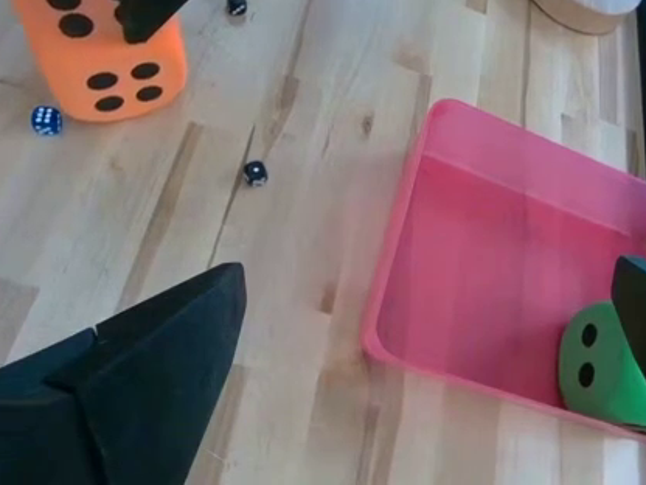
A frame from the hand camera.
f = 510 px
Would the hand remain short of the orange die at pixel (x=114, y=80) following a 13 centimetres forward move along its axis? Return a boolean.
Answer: True
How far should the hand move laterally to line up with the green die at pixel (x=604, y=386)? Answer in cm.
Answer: 12.6 centimetres right.
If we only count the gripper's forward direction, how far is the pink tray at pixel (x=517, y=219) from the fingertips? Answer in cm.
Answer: About 29.7 centimetres.
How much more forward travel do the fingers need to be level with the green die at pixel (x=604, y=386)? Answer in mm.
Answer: About 172 millimetres.
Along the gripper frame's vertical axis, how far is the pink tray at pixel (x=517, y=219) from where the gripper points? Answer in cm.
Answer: 10.7 centimetres down.
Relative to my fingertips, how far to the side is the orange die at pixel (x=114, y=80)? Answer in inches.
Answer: 7.3 inches left.
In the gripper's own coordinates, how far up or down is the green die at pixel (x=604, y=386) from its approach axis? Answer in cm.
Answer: 17.2 centimetres down.
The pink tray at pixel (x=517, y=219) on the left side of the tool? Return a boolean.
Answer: False
